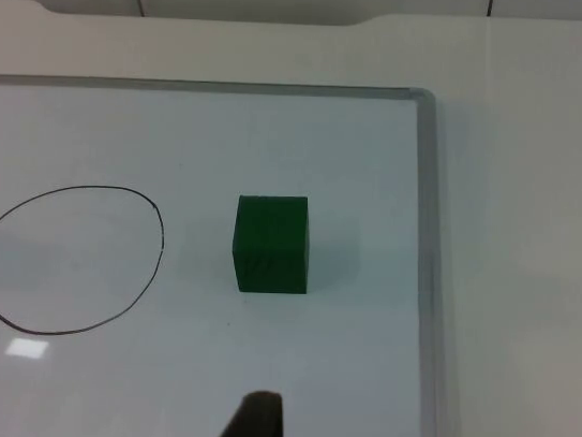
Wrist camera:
Prompt: I'd like the distance from the camera to the green cube at pixel x=272, y=226. (in inches)
Response: 17.3 inches

Prompt: I'd like the distance from the camera to the circle at pixel x=65, y=263. (in inches)
Response: 19.5 inches

Prompt: How wide is the green cube at pixel x=272, y=226 where the fingers would close on it (inches)?
Response: 2.0 inches

Prompt: For the log: distance between the green cube at pixel x=272, y=226 and the circle at pixel x=65, y=263 (inches)?
Response: 6.7 inches

